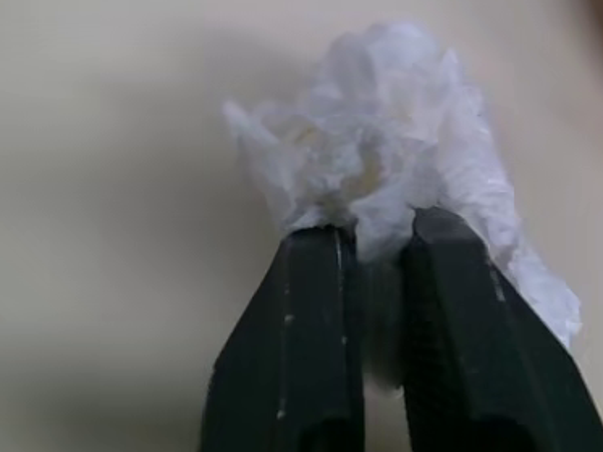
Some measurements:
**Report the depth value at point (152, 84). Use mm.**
141 mm

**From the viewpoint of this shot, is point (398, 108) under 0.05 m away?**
no

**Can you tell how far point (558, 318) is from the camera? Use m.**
0.092 m

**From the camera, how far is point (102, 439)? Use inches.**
4.1 in

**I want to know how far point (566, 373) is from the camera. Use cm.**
6.4 cm

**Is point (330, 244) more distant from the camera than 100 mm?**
no

